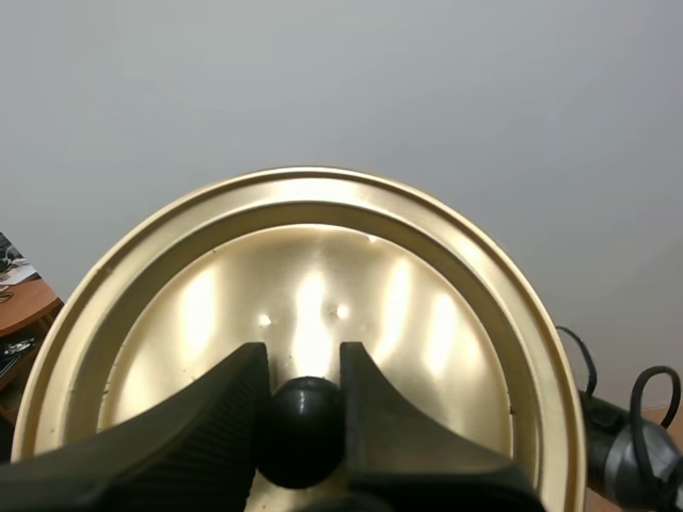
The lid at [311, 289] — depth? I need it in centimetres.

Roughly 14.9 centimetres.

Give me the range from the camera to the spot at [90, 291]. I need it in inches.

Approximately 5.5 inches.

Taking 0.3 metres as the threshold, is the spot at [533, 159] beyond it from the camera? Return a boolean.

True

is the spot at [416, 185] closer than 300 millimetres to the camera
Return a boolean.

False

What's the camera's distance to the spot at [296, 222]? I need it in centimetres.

I'd estimate 15.7 centimetres.

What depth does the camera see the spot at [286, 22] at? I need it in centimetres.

Close to 37.2 centimetres.

